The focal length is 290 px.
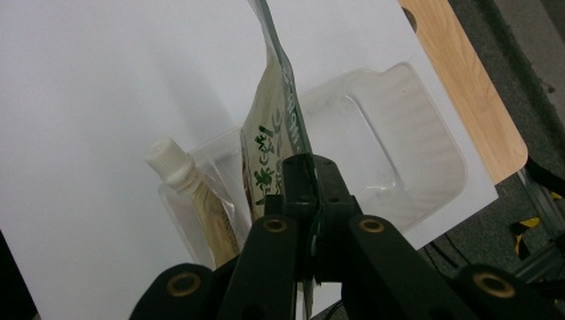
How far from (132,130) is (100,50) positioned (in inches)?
3.63

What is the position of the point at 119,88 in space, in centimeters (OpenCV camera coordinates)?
(-17.0, -7.4, 30.0)

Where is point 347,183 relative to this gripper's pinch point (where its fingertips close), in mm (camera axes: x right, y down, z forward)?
(64, 20, 213)

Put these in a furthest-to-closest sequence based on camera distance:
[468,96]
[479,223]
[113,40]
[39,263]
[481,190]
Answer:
[479,223], [468,96], [481,190], [113,40], [39,263]

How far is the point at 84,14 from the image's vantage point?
302 millimetres

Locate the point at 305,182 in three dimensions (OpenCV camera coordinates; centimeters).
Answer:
(0.8, 0.8, 10.0)

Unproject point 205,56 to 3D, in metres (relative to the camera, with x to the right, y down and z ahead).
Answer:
(-0.084, -0.113, 0.318)

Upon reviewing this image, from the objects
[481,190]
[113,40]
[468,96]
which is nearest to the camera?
[113,40]

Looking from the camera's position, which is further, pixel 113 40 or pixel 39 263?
pixel 113 40

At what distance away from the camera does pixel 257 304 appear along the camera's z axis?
52 millimetres

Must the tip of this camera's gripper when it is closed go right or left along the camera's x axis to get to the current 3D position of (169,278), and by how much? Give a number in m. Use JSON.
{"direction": "left", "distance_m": 0.032}

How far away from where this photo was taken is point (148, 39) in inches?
12.23

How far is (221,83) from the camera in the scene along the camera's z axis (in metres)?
0.32

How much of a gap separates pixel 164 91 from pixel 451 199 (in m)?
0.29

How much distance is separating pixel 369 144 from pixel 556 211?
118.6 centimetres

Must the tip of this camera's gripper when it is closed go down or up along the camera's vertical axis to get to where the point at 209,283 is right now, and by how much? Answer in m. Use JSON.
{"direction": "down", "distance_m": 0.019}

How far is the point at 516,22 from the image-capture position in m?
1.13

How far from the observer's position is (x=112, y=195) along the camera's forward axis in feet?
0.94

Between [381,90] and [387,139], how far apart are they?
0.06m

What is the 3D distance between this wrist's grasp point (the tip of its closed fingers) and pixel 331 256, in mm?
36

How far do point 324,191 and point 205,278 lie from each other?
44 mm

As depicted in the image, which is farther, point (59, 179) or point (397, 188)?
point (397, 188)

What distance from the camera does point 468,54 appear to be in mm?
395

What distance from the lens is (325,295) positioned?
0.30 m

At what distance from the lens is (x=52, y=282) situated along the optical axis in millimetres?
271

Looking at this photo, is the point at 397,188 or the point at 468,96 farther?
the point at 468,96

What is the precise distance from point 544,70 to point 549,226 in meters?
0.60
